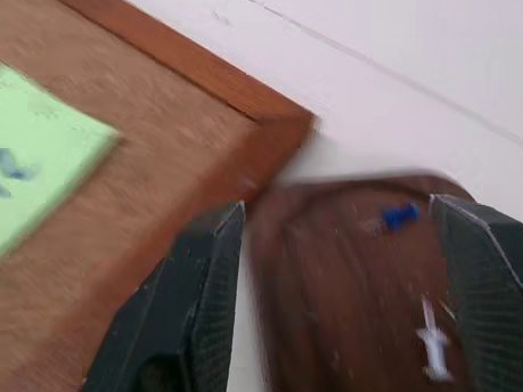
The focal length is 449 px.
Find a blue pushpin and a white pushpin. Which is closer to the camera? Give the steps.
Blue pushpin: at (398, 217), depth ≈ 16.8 cm
White pushpin: at (432, 338), depth ≈ 14.5 cm
Comparison: 14.5 < 16.8
Answer: white pushpin
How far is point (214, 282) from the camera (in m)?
0.073
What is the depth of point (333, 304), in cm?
14.6
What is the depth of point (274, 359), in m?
0.137
